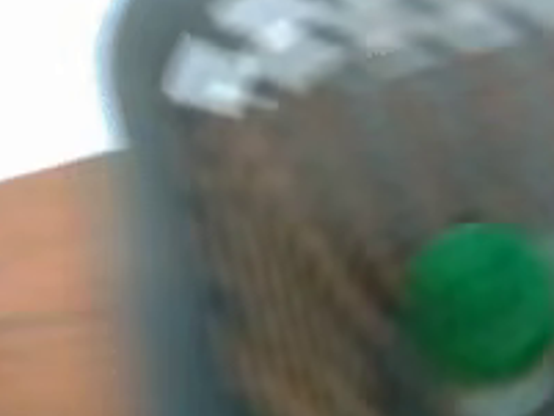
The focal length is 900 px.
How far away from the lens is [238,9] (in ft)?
1.027

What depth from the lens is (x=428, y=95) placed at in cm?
37.9

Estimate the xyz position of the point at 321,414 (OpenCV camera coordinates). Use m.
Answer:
(0.016, 0.071, 0.307)

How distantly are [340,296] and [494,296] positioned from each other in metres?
0.074

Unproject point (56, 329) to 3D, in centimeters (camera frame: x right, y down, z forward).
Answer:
(-13.2, 7.3, 56.2)

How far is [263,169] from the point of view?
13.56 inches

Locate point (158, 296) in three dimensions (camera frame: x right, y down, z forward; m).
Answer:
(-0.028, 0.021, 0.219)

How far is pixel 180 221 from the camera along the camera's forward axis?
0.783ft

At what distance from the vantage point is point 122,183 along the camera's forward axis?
0.236 meters

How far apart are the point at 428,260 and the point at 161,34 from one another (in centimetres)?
17.3

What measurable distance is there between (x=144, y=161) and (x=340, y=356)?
0.168 m

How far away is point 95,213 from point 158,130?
36.4cm

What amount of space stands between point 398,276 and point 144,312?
262 millimetres

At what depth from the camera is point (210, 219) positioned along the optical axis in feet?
0.854

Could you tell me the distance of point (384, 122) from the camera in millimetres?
385

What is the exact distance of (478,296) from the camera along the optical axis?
37.2 cm

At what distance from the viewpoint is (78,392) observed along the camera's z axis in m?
0.533

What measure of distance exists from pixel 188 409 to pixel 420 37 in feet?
0.660
